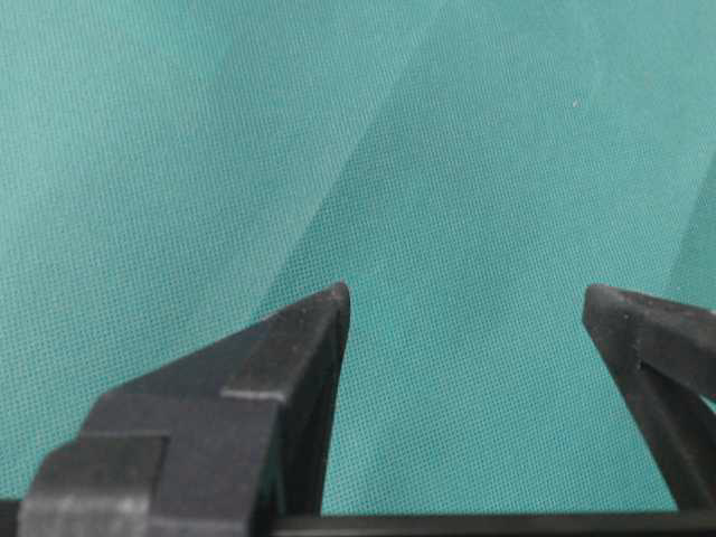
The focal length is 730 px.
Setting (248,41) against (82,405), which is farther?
(248,41)

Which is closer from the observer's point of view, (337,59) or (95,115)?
(95,115)

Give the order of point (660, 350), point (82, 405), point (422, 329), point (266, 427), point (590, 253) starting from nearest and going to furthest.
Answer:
1. point (266, 427)
2. point (660, 350)
3. point (82, 405)
4. point (422, 329)
5. point (590, 253)

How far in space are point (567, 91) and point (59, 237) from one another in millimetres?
186

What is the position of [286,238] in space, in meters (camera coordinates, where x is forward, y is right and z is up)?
(0.228, -0.021, 0.013)

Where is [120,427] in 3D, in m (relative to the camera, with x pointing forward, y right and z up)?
(0.081, -0.026, -0.016)

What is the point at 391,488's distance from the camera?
0.222 meters

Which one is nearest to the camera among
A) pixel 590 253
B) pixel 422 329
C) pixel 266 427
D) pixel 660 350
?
pixel 266 427

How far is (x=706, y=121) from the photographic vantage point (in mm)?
289

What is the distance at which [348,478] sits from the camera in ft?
0.717

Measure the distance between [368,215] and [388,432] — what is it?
7.0 cm

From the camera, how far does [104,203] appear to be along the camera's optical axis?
8.39 inches

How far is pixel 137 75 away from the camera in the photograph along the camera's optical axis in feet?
0.734

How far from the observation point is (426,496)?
0.738ft

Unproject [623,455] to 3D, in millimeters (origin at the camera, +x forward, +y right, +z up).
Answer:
(248, 92, -60)

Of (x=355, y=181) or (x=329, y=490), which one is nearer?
(x=329, y=490)

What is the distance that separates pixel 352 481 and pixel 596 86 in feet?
0.568

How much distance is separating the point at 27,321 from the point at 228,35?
0.359ft

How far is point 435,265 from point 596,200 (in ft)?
0.232

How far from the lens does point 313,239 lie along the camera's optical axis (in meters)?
0.231

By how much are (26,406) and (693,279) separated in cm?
23.1

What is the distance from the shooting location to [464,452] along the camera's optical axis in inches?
9.11

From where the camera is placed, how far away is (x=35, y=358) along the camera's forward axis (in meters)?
0.199
